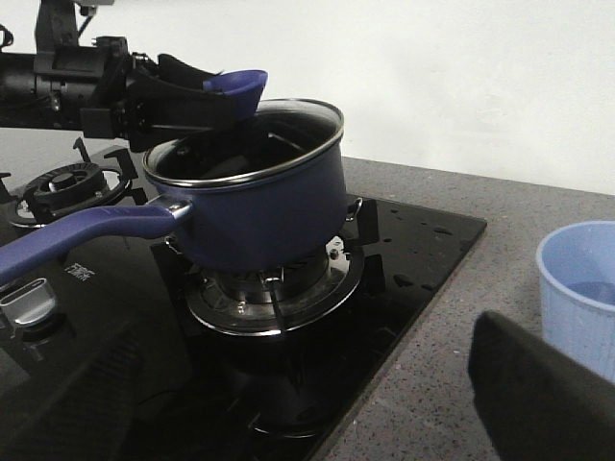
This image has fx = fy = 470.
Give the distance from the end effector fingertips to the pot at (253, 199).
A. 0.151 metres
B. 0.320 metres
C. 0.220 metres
C. 0.220 metres

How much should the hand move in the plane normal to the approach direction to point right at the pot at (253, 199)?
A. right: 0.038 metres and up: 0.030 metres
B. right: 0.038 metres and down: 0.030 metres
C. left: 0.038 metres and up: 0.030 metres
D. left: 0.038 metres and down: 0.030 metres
D. left: 0.038 metres and down: 0.030 metres

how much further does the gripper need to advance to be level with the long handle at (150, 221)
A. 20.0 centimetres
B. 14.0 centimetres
A. 20.0 centimetres

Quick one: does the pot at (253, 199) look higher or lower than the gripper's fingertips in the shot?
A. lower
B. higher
B. higher

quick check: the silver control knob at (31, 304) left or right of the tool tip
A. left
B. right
A. left

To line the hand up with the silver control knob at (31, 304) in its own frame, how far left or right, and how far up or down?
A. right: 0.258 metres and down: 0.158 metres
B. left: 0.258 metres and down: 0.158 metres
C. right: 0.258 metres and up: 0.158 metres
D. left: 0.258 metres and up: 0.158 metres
B. left: 0.258 metres and down: 0.158 metres

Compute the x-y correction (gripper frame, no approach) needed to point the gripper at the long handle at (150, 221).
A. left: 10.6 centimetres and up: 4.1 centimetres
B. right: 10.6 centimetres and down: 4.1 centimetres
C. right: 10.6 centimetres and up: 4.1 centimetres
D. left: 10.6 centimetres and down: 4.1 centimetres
D. left: 10.6 centimetres and down: 4.1 centimetres

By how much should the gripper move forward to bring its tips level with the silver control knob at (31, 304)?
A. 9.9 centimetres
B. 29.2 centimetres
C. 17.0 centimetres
B. 29.2 centimetres

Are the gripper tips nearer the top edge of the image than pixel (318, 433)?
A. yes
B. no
A. yes

